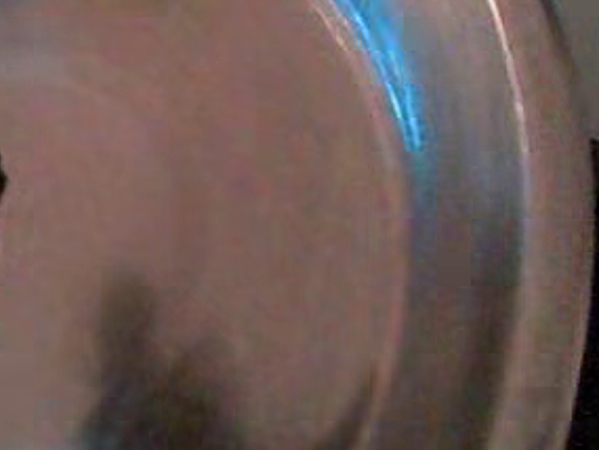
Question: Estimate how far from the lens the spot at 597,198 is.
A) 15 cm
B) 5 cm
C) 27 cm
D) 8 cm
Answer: D

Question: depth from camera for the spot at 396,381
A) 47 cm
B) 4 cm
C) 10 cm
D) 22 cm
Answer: C

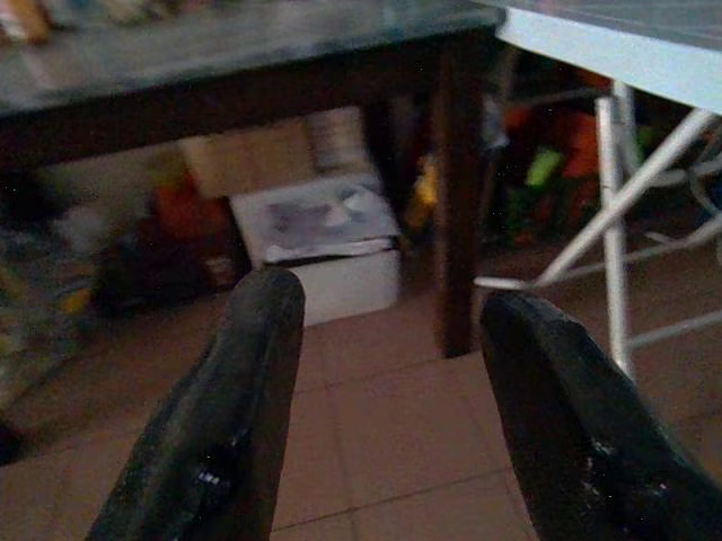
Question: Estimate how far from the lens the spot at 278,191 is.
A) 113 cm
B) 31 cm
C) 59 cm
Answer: A

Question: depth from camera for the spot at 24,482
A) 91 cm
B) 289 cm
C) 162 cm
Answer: A

